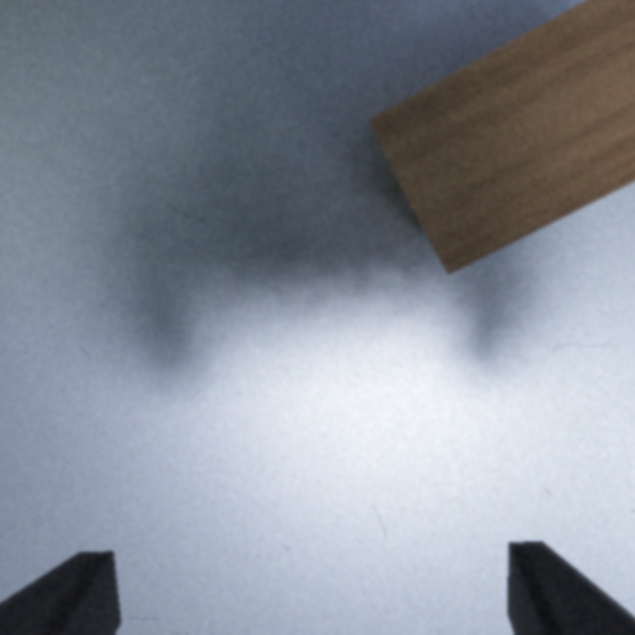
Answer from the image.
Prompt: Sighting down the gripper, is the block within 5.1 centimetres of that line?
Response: No

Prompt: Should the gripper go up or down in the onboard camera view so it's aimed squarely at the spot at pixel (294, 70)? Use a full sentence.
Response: To line up on the spot at pixel (294, 70), the camera view shows the gripper should go up.

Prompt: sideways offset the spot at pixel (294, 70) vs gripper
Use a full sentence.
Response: Centering the tool tip on the spot at pixel (294, 70) calls for a sideways translation of 0.7 centimetres left.

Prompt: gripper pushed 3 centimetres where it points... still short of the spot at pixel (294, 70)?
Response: Yes

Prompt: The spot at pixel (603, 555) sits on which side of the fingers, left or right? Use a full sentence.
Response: The spot at pixel (603, 555) is positioned to the gripper's right.

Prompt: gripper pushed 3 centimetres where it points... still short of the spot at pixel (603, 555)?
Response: Yes

